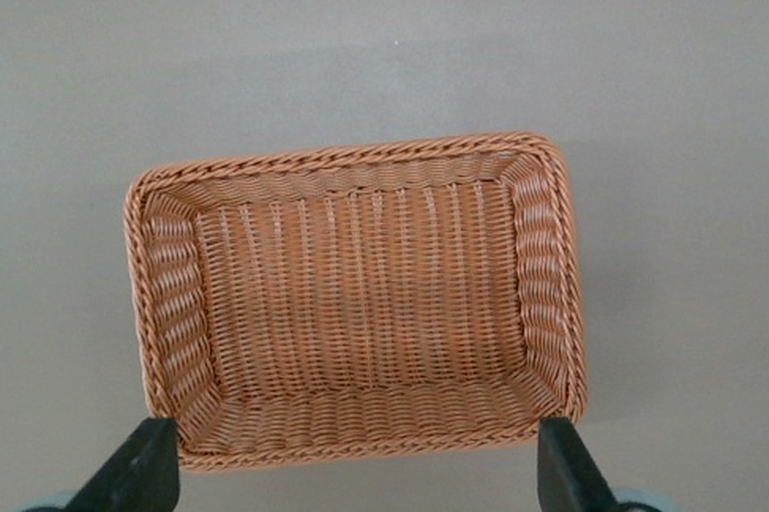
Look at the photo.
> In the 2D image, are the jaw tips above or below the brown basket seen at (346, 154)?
Below.
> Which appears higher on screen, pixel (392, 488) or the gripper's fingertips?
The gripper's fingertips.
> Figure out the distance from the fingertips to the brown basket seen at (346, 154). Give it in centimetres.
31.7 cm.
